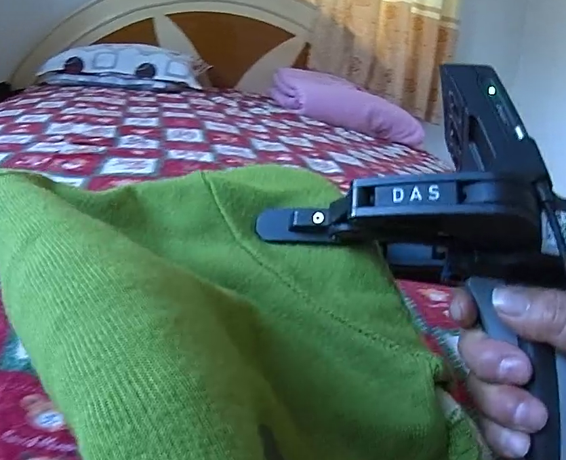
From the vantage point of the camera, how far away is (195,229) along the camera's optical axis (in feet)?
0.702

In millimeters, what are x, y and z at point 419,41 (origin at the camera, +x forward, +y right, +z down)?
(1832, 710, -947)

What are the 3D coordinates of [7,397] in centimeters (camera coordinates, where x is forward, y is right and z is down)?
(18.2, -15.4, 9.0)

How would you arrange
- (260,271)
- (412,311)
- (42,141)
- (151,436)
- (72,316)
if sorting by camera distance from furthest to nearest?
(42,141)
(412,311)
(260,271)
(72,316)
(151,436)

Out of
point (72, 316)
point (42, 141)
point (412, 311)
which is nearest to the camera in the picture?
point (72, 316)

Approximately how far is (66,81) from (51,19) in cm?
47.7

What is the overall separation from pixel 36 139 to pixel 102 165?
0.224m

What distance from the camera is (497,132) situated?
18.4 cm

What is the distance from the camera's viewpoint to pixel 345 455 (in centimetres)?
14.3

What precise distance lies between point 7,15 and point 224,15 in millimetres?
946

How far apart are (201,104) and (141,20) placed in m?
0.696

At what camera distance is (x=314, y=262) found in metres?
0.200

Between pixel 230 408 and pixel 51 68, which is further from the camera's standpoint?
pixel 51 68

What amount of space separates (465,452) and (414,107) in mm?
2010

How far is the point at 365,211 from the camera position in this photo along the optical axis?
166 millimetres

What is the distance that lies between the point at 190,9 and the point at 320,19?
55.3 cm

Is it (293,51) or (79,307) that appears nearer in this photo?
(79,307)

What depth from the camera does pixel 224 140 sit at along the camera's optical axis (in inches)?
33.12

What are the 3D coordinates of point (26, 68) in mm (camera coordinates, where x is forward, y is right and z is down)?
(1481, -1038, -786)

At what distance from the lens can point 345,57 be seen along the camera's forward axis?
1793 mm

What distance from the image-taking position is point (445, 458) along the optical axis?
15.3cm

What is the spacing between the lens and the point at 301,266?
0.651ft

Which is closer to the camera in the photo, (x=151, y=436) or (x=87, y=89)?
(x=151, y=436)
